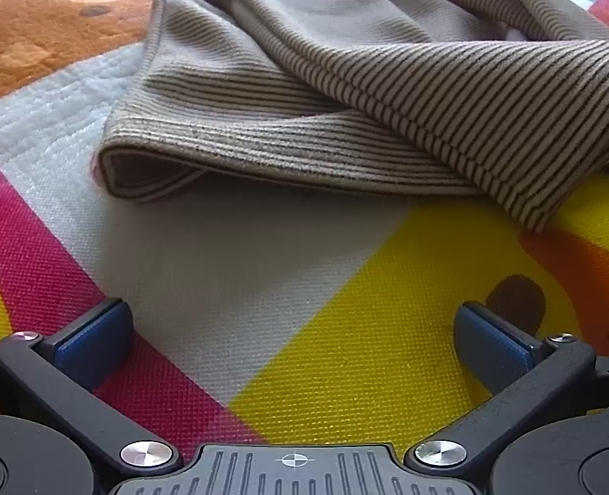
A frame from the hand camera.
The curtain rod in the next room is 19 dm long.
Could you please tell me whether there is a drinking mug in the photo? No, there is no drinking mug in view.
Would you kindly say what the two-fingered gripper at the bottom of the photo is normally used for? It is normally used for grasping and picking up objects.
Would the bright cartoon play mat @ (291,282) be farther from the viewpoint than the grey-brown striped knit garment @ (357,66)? No
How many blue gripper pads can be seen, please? Two blue pads.
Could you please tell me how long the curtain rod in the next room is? 19 dm.
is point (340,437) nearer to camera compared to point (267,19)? Yes
